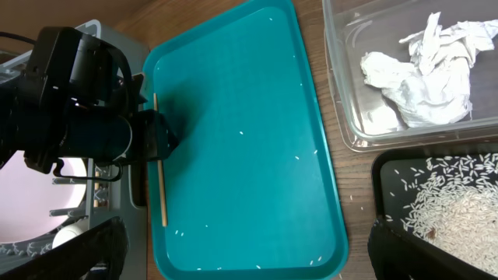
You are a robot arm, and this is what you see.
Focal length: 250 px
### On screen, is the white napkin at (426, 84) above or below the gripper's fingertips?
In the picture, the white napkin at (426, 84) is above the gripper's fingertips.

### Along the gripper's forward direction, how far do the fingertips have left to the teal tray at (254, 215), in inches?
Still 8.3 in.

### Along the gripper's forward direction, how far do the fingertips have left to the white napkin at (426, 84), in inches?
Still 7.4 in.

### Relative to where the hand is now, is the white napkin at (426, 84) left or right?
Should be right.

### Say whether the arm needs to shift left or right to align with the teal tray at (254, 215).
From what I can see, right.

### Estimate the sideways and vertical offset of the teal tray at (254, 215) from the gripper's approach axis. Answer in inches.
The gripper should go 0.4 in right and 6.9 in down.

